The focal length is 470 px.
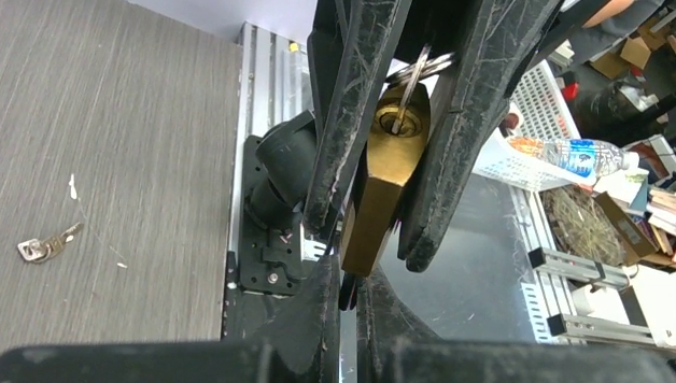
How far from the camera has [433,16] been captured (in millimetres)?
129

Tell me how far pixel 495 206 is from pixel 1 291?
2.227ft

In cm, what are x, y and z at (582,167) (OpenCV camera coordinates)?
(41.3, -4.1, 76.8)

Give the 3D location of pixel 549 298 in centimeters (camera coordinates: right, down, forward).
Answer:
(34.4, 17.4, 73.6)

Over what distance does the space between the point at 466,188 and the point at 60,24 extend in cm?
60.1

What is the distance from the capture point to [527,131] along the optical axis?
91.9 cm

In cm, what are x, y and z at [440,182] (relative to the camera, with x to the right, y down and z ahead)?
(2.0, -0.2, 8.8)

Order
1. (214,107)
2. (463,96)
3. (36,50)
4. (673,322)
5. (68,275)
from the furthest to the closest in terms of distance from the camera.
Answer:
(673,322) → (214,107) → (36,50) → (68,275) → (463,96)

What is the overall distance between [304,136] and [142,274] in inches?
7.81

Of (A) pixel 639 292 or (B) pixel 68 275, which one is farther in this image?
(A) pixel 639 292

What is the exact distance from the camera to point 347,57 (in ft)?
0.298

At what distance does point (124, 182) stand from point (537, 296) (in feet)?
2.005

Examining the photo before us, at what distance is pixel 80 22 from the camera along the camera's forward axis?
1.791 feet

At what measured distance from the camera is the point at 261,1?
2.205 feet

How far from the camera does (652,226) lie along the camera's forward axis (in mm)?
2198

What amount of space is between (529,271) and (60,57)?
0.707 metres

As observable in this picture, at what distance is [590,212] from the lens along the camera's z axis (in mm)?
1271

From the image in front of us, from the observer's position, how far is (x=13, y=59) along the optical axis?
481 millimetres

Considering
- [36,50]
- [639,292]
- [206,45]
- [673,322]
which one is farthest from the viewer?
[639,292]

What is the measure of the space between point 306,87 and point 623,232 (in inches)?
83.67

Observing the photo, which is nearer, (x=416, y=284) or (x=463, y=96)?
(x=463, y=96)

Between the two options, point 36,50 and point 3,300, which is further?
point 36,50

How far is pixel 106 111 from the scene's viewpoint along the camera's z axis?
19.87 inches
